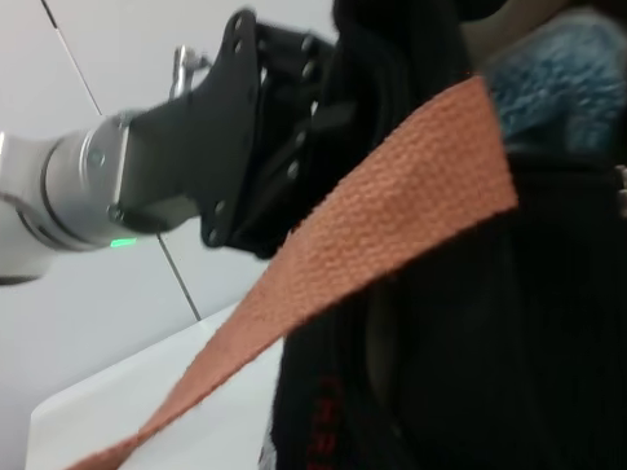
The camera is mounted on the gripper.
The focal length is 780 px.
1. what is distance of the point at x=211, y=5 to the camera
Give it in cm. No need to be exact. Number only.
81
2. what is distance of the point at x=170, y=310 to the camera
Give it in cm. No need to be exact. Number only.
85
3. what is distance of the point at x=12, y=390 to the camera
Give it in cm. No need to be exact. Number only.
81
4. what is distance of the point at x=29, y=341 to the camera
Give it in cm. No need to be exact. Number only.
81
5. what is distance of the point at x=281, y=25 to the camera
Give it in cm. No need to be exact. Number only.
83
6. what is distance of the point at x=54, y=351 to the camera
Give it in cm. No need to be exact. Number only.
82
